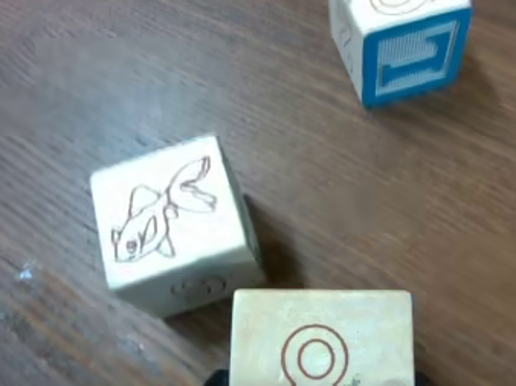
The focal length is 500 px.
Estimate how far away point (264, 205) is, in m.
0.139
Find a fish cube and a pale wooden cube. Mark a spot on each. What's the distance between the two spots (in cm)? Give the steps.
Fish cube: at (173, 223), depth ~ 10.6 cm
Pale wooden cube: at (324, 385), depth ~ 8.0 cm
Difference in the image plane ~ 4.1 cm
Depth difference = 10.6 - 8.0 = 2.6 cm
Distance = sqrt(difference in the image plane**2 + depth difference**2) = sqrt(4.1**2 + 2.6**2) = 4.9 cm
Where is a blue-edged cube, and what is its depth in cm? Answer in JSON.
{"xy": [400, 20], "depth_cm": 12.2}
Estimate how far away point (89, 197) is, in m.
0.144
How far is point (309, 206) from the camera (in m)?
0.138
